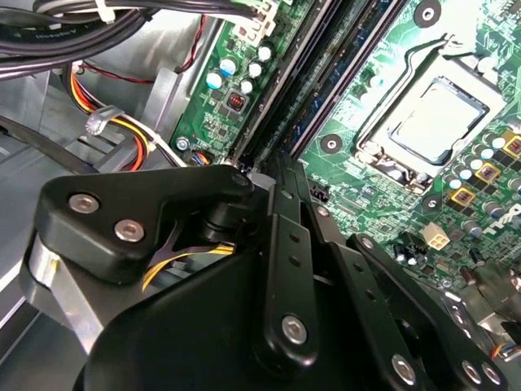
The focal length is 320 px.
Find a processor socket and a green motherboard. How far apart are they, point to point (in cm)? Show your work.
Processor socket: at (442, 102), depth ≈ 16.2 cm
Green motherboard: at (368, 203), depth ≈ 20.1 cm
Offset in the image plane ≈ 5.8 cm
Depth offset = 20.1 - 16.2 = 3.9 cm
Straight-line distance = sqrt(offset in the image plane^2 + depth offset^2) = sqrt(5.8^2 + 3.9^2) = 7.0 cm
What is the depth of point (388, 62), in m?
0.158
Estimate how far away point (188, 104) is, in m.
0.177
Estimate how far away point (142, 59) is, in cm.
18.1
